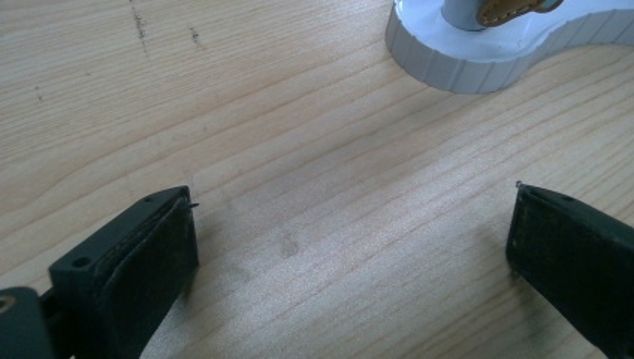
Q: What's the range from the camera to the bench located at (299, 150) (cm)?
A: Around 11.1 centimeters.
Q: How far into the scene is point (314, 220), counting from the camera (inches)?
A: Around 3.9 inches.
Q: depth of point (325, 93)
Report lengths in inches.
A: Around 4.8 inches.
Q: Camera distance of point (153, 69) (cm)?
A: Around 12.9 centimeters.
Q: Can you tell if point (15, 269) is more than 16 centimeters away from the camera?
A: No.
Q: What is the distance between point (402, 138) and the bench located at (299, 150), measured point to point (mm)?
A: Around 36 millimeters.
